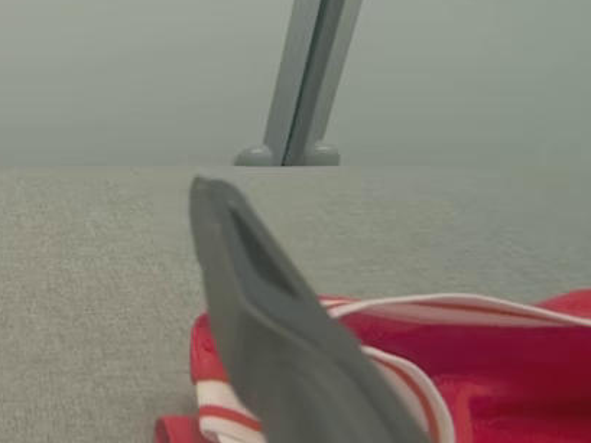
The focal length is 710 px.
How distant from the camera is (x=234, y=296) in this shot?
3.49 inches

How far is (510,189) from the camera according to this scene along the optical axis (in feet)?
1.598

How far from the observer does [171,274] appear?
1.080ft

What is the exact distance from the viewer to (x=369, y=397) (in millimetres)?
78

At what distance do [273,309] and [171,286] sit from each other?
24.1 cm

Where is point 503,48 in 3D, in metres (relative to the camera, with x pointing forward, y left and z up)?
(0.835, -0.213, 0.186)

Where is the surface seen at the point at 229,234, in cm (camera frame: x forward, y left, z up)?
(9.6, 0.9, -0.2)

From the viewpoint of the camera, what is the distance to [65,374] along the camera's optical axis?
26.0 centimetres

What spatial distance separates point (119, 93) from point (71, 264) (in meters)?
0.388

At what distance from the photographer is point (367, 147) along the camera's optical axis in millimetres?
833

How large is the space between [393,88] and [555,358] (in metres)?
0.608

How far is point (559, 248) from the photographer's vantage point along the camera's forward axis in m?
0.425

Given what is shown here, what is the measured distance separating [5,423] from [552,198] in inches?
14.34

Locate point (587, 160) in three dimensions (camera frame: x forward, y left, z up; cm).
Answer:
(97.5, -33.4, 7.6)

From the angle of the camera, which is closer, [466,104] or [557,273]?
[557,273]

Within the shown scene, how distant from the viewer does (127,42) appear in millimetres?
649

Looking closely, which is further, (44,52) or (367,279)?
(44,52)

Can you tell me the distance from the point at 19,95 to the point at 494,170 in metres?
0.400

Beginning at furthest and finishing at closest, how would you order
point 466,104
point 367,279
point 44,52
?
point 466,104 → point 44,52 → point 367,279

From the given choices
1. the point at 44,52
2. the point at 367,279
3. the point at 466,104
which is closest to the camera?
the point at 367,279

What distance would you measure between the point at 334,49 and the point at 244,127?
119mm

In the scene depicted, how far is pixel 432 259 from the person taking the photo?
1.266 feet
